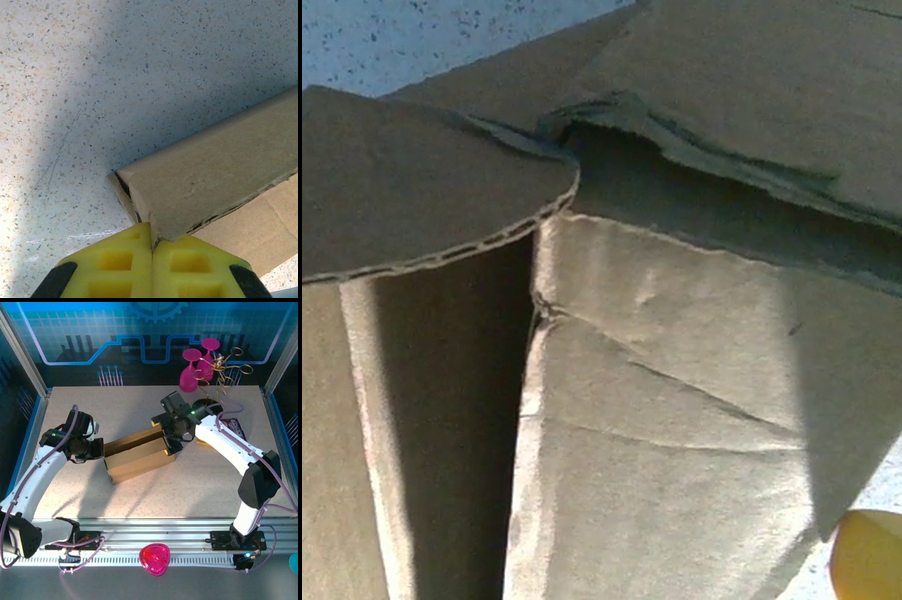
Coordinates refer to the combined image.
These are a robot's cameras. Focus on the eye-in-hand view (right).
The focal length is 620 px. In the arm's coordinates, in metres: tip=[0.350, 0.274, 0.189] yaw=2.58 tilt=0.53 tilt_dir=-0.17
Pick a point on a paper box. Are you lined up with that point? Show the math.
Paper box: at (640, 405)
Spot straight below the gripper: (761, 147)
Gap right in the image ≈ 0.011 m, after correcting for the viewing angle (in raw pixels, the point is left of the landing spot)
Gap up in the image ≈ 0.022 m, after correcting for the viewing angle (in raw pixels, the point is below the landing spot)
Image right, in the arm's axes = (cos(yaw), sin(yaw)) = (cos(2.58), sin(2.58)) = (-0.846, 0.533)
Image up, in the arm's axes = (-sin(yaw), cos(yaw)) = (-0.533, -0.846)
Move = gap right × image right + gap up × image up = 0.011 × (-0.846, 0.533) + 0.022 × (-0.533, -0.846) = (-0.021, -0.013) m
Goal = tip + move = (0.350, 0.274) + (-0.021, -0.013) = (0.329, 0.261) m
Length of the move = √((-0.021)² + (-0.013)²) = 0.025 m
Lined up (within 0.02 m)? 0.025 ≥ 0.02, so no
